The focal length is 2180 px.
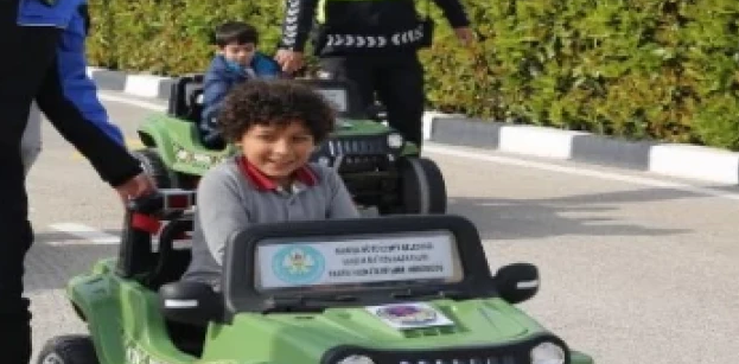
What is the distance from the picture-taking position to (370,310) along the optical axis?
5.19 m

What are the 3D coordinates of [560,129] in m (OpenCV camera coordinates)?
(1.34, -0.37, 15.50)

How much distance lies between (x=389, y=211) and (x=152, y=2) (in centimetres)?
1198

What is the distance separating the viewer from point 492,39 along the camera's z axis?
16314 millimetres

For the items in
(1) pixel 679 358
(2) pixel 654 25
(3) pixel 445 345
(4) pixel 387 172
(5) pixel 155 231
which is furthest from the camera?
(2) pixel 654 25

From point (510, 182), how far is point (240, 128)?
7.50 meters

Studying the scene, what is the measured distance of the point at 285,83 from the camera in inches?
232

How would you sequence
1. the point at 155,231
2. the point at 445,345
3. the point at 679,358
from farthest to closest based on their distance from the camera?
the point at 679,358 > the point at 155,231 > the point at 445,345

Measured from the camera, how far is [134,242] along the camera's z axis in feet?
19.2

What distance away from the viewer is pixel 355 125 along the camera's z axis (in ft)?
35.3

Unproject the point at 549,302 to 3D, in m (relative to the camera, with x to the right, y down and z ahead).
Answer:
(0.71, 0.48, 8.72)

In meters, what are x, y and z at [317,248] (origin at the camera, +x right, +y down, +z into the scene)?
(-0.13, 0.16, 5.38)

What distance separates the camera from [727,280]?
931 cm

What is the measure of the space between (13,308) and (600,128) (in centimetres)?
992

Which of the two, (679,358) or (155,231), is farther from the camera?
(679,358)

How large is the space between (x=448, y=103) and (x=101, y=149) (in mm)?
11224

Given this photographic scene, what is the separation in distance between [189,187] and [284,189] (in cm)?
539

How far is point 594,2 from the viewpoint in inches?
594

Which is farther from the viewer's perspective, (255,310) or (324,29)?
(324,29)

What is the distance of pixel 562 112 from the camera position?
15.5 m

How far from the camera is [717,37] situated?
13629 mm

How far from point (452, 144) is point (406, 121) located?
4.81 meters

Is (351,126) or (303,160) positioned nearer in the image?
(303,160)
